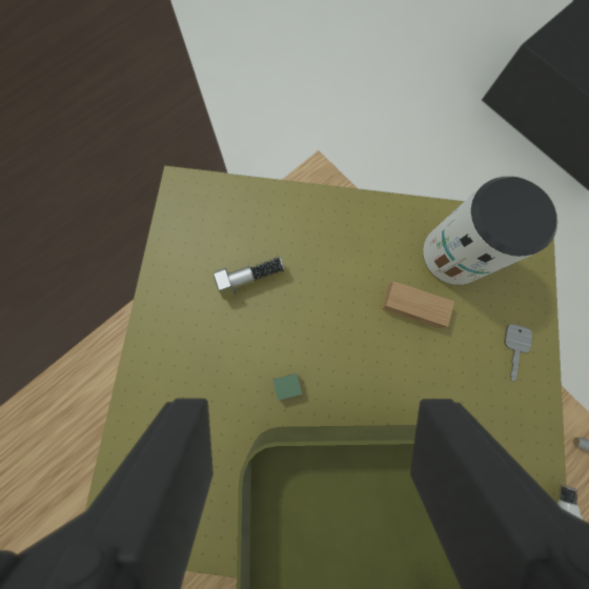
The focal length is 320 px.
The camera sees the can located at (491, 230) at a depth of 26.5 cm.
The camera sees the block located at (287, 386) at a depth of 32.7 cm.
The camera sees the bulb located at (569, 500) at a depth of 31.0 cm.
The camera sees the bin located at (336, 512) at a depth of 31.6 cm.
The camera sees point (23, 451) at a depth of 32.7 cm.
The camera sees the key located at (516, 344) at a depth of 35.3 cm.
